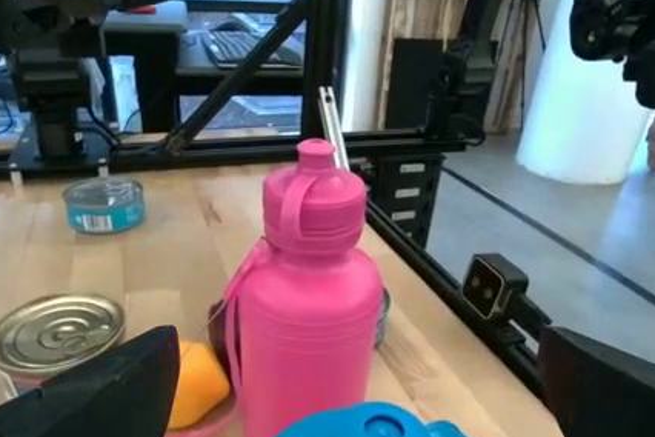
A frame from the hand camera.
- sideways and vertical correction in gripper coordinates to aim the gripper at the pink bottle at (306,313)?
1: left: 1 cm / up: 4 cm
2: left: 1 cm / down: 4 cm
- 2
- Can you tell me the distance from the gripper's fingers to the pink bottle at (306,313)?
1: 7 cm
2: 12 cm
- 2
